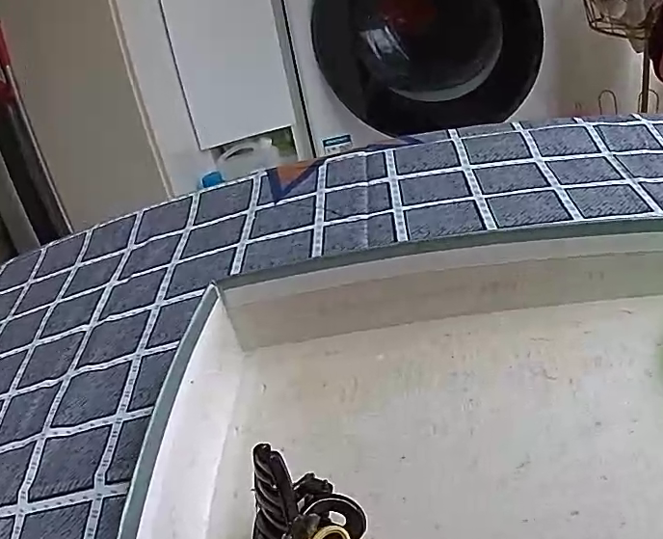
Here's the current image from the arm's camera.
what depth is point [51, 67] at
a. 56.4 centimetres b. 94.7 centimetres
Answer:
b
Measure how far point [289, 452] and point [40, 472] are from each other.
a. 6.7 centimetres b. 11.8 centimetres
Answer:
b
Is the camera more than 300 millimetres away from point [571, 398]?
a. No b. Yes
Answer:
a
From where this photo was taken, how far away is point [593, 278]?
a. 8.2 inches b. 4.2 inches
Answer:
a
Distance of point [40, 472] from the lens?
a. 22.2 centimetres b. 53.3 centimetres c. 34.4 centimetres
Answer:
a
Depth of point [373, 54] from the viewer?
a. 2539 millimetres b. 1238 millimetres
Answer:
b
